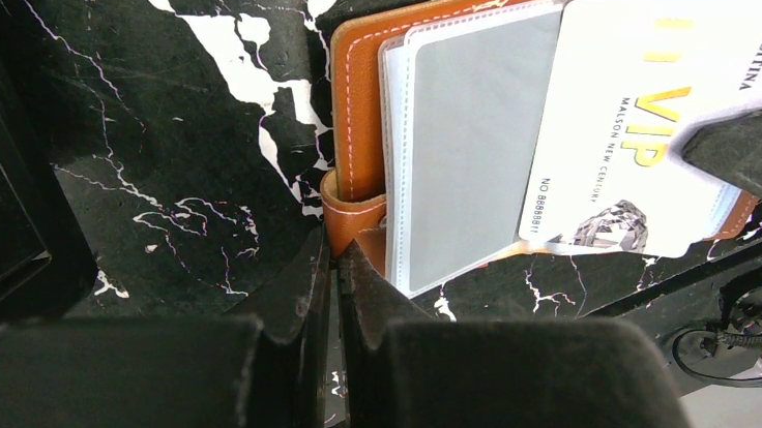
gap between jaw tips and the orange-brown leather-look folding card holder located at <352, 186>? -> 0.033 metres.
